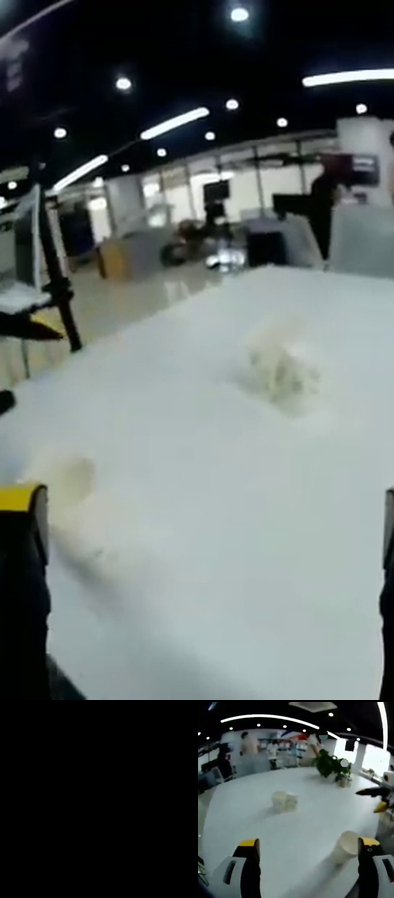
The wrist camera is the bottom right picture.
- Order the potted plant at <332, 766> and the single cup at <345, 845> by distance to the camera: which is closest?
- The single cup.
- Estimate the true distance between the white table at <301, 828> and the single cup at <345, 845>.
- About 19.3 cm.
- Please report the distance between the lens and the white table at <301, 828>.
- About 32.4 cm.
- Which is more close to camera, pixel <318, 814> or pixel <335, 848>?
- Pixel <335, 848>.
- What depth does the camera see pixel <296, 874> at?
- About 17.6 cm.
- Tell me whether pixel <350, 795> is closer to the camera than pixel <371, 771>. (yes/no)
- Yes.
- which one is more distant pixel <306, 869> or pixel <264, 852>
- Pixel <264, 852>.
